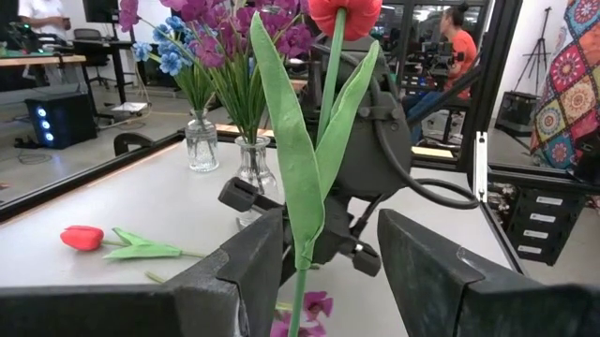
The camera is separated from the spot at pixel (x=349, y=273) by 38.8 centimeters.
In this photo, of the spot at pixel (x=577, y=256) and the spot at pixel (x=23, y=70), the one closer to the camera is the spot at pixel (x=577, y=256).
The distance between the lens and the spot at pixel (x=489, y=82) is 59.7 centimeters.
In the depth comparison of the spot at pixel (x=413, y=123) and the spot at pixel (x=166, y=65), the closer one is the spot at pixel (x=166, y=65).
